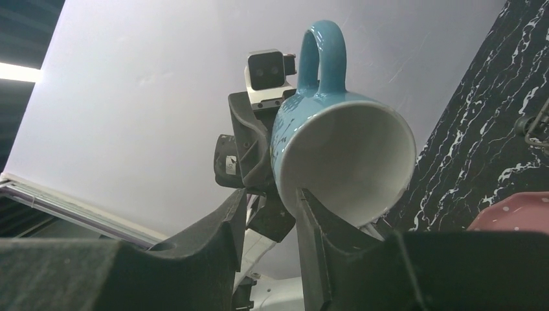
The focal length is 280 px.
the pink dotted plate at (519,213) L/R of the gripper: Right.
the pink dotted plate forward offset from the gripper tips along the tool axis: 98 mm.
